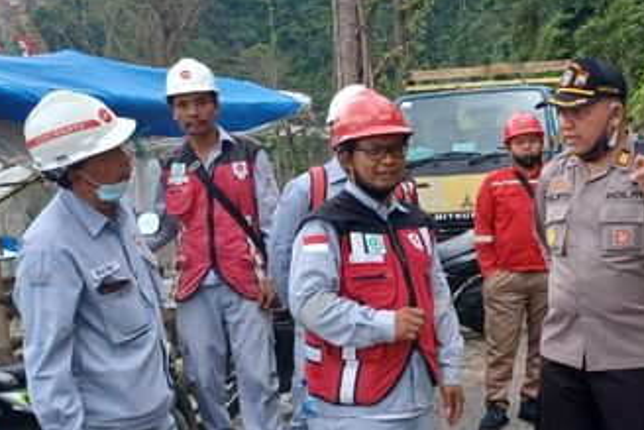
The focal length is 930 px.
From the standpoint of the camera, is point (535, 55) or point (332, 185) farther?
point (535, 55)

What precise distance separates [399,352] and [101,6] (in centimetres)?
3003

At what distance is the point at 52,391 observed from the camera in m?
2.91

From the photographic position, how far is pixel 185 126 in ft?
15.9

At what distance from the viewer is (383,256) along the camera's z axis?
9.81 feet

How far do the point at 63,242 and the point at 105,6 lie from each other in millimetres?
28745

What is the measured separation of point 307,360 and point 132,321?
23.2 inches

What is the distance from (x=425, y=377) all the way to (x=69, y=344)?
1.11 m

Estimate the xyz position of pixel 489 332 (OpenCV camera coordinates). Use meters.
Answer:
(1.01, 0.71, 5.48)

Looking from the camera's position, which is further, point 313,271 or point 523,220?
point 523,220

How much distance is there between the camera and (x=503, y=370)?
545 centimetres

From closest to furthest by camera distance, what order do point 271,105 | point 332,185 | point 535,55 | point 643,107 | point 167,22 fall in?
1. point 332,185
2. point 271,105
3. point 167,22
4. point 643,107
5. point 535,55

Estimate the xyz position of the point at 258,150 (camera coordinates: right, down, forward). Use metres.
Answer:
(-0.31, -0.33, 4.91)

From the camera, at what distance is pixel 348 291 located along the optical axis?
2.96 metres

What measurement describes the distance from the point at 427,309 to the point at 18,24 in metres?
31.1

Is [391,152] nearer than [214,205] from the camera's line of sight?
Yes

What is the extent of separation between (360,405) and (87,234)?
3.38ft

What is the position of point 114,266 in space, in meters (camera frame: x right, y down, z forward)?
(-0.66, 0.17, 3.13)

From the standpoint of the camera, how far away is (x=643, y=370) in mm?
2893

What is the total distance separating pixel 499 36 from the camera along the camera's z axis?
163 feet

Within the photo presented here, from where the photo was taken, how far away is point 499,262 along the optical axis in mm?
5389

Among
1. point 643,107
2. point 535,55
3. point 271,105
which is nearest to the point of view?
point 271,105

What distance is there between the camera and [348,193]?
302cm
